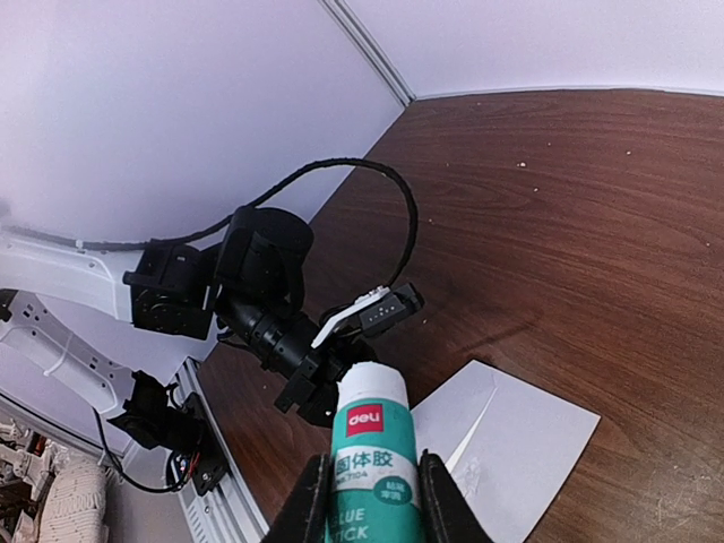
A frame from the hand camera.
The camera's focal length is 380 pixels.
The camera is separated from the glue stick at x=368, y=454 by 8.2 centimetres.
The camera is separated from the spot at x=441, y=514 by 6.3 centimetres.
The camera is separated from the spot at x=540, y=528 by 21.4 centimetres.
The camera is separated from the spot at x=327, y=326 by 30.6 centimetres.
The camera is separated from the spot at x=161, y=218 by 59.5 centimetres.
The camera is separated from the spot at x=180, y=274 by 29.7 centimetres.
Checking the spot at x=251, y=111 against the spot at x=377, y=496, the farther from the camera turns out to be the spot at x=251, y=111.
